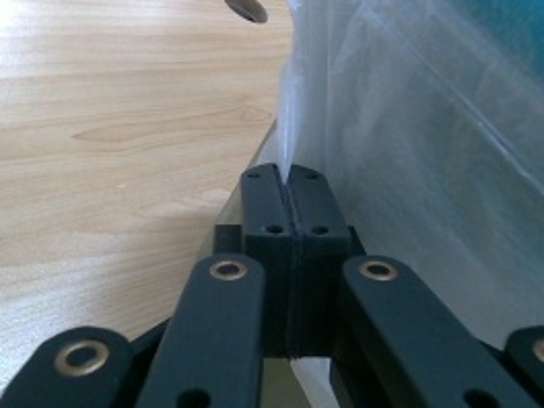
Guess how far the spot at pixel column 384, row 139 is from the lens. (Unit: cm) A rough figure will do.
Its depth is about 12cm.

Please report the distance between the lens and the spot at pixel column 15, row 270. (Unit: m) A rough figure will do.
Depth: 0.18m.

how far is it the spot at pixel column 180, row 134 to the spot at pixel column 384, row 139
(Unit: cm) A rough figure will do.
I get 18cm.

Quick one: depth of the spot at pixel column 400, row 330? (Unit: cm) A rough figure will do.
6cm, roughly.

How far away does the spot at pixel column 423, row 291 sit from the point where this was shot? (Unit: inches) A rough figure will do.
3in, roughly.

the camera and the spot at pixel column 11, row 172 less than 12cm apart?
no

